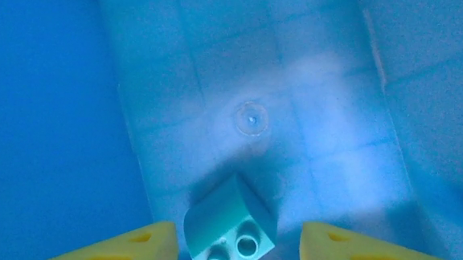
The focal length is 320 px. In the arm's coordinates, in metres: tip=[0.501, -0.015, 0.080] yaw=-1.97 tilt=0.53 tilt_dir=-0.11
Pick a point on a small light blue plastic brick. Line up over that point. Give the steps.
Small light blue plastic brick: at (229, 229)
Spot straight below the gripper: (252, 208)
Error right in the picture ≈ -0.010 m
Error up in the picture ≈ -0.008 m
Picture right, in the arm's axes = (cos(yaw), sin(yaw)) = (cos(-1.97), sin(-1.97)) = (-0.389, -0.921)
Picture up, in the arm's axes = (-sin(yaw), cos(yaw)) = (0.921, -0.389)
Move = error right × picture right + error up × picture up = -0.010 × (-0.389, -0.921) + (-0.008) × (0.921, -0.389) = (-0.003, 0.012) m
Goal = tip + move = (0.501, -0.015) + (-0.003, 0.012) = (0.498, -0.003) m
Distance to move = √((-0.003)² + 0.012²) = 0.012 m
Lined up already (within 0.02 m)? 0.012 < 0.02, so yes
